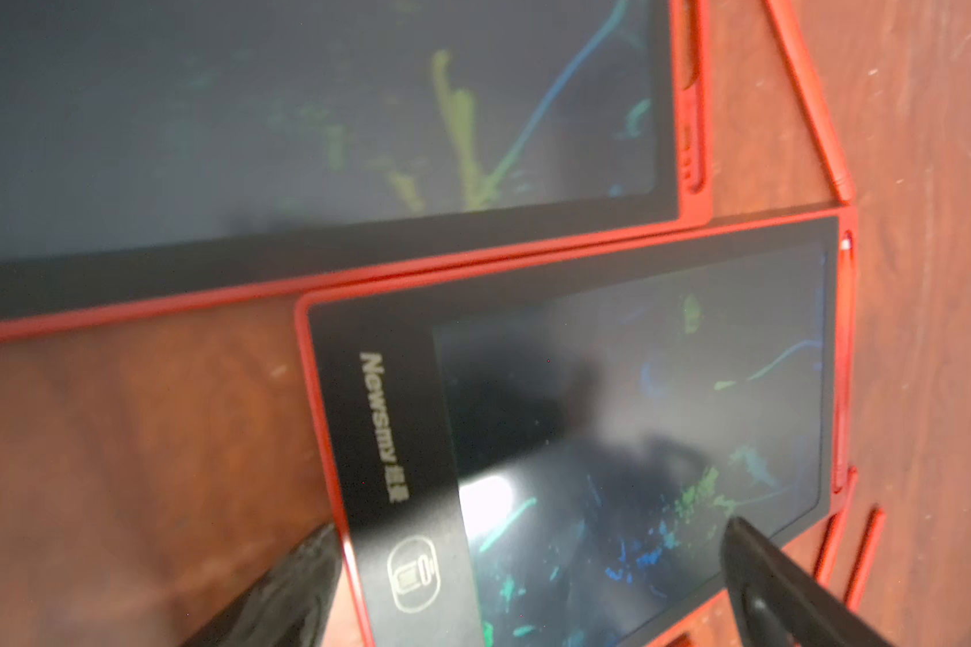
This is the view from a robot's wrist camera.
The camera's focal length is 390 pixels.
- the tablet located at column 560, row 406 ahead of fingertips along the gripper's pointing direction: 28 mm.
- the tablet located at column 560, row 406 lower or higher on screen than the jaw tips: Higher.
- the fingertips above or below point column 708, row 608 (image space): Above.
